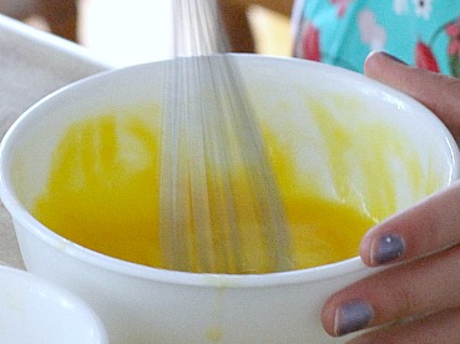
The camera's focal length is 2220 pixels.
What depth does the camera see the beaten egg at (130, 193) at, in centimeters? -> Approximately 81.6 cm.
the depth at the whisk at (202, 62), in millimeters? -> 761 mm, roughly.
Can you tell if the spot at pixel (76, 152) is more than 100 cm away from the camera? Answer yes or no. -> no
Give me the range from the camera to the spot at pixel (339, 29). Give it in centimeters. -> It's roughly 102.2 cm from the lens.
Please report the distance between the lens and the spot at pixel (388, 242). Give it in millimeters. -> I'd say 698 mm.
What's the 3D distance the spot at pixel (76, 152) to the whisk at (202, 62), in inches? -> That's roughly 2.5 in.
